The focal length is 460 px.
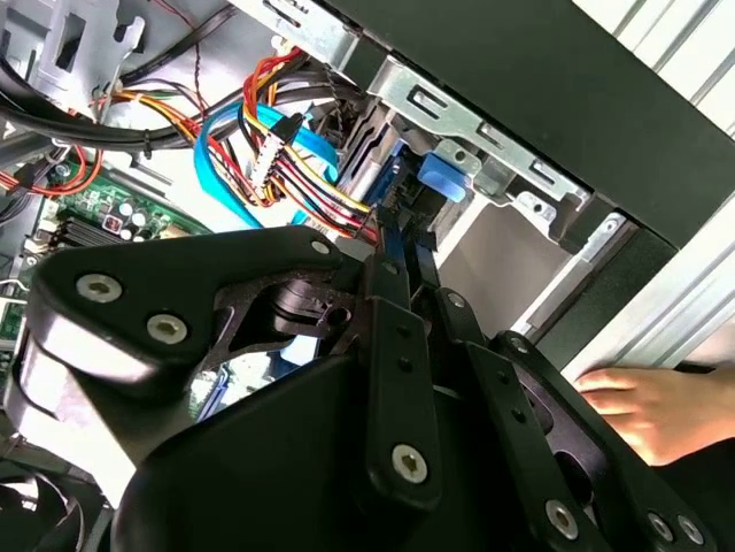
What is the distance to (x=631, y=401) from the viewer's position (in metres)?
0.40

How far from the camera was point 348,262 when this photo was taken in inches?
4.81

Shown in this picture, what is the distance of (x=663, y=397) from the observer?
16.05 inches

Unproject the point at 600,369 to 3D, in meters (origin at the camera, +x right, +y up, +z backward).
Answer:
(0.212, -0.087, -0.409)

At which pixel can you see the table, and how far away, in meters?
[678,311], 0.384 meters

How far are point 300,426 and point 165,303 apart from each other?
0.03 metres

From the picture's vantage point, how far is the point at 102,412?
0.211 ft

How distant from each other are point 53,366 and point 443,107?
116 mm

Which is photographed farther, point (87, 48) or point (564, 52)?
point (87, 48)

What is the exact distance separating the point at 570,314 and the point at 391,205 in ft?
0.25

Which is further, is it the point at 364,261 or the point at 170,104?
the point at 170,104

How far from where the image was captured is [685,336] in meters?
0.40

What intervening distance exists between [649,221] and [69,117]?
248mm

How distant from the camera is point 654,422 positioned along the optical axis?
1.301 ft

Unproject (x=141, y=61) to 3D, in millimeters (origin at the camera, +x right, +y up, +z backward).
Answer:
(-134, 127, -269)

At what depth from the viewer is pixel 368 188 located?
16.7 cm

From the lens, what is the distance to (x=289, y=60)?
0.21 meters

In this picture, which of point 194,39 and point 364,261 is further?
point 194,39
